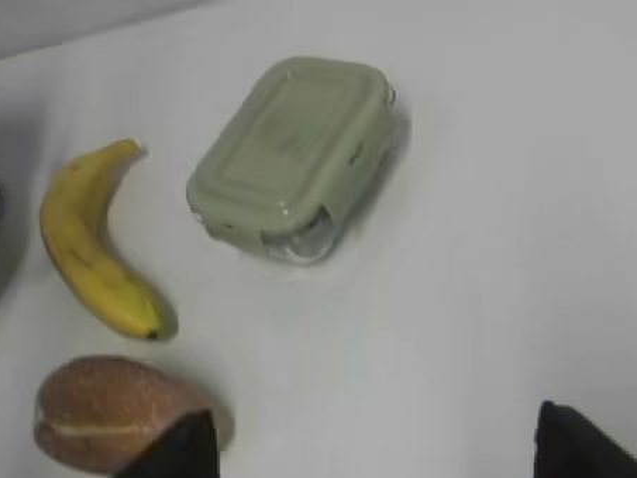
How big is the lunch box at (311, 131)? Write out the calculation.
Real span ≈ 14.8 cm
Opposite edges: (239, 247), (355, 62)
Apparent span = √((355 − 239)² + (247 − 62)²) = 218 px
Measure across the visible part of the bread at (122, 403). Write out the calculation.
Real span ≈ 8.3 cm
Opposite edges: (36, 444), (178, 378)
Apparent span = √((178 − 36)² + (444 − 378)²) = 157 px
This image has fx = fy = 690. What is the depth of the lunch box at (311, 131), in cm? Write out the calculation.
Depth = focal length × real span / apparent span = 690 × 14.8 / 218 = 46.8 cm
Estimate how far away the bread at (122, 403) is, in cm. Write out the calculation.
Depth = focal length × real span / apparent span = 690 × 8.3 / 157 = 36.5 cm
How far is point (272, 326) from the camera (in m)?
0.44
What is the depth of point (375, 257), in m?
0.45
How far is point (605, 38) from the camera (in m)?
0.49
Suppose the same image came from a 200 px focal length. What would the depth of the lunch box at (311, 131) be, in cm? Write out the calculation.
Depth = focal length × real span / apparent span = 200 × 14.8 / 218 = 13.6 cm
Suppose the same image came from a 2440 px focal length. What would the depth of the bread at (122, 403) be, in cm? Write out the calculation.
Depth = focal length × real span / apparent span = 2440 × 8.3 / 157 = 129.0 cm
